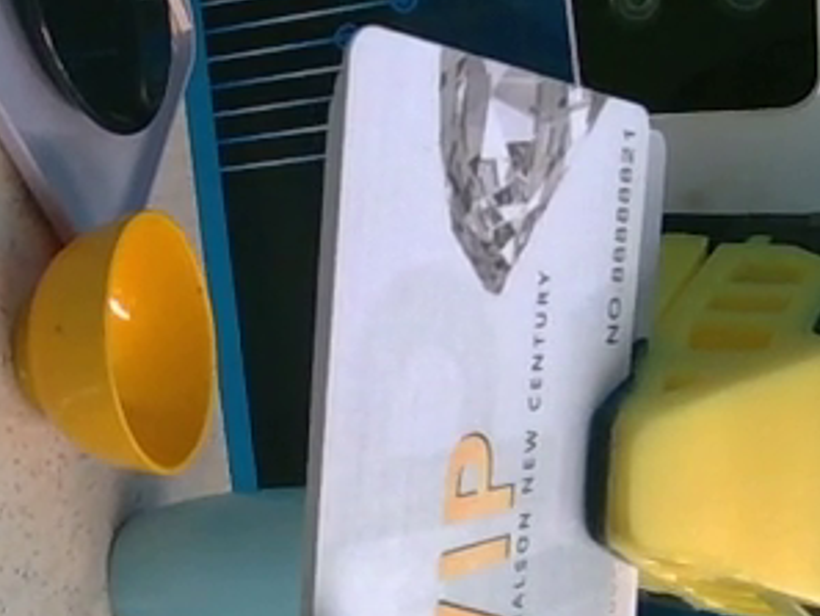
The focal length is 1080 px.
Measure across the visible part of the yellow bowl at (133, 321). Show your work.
Physical size ≈ 9.4 cm
Opposite edges: (114, 225), (114, 462)
Apparent size = 462 − 225 = 237 px
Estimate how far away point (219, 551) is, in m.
0.49
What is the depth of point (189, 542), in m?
0.50
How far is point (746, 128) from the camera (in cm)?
18.5
